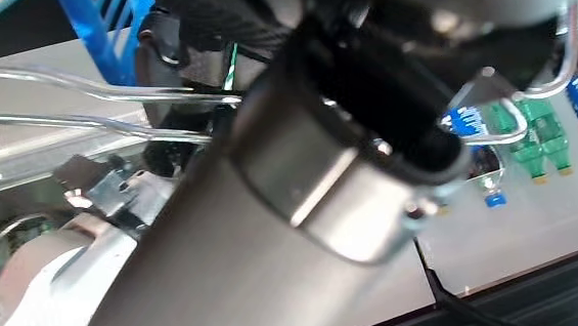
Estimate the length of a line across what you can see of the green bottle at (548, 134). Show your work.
Actual size ≈ 6.0 cm
Opposite edges: (538, 140), (562, 127)
Apparent size = √((562 - 538)² + (140 - 127)²) = 27 px
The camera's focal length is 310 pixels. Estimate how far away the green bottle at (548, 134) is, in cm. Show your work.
Depth = focal length · actual size / apparent size = 310 · 6.0 / 27 = 68.9 cm
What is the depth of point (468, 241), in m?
0.665
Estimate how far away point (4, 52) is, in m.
0.640
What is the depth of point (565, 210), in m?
0.678
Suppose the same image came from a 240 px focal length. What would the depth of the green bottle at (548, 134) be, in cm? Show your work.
Depth = focal length · actual size / apparent size = 240 · 6.0 / 27 = 53.3 cm
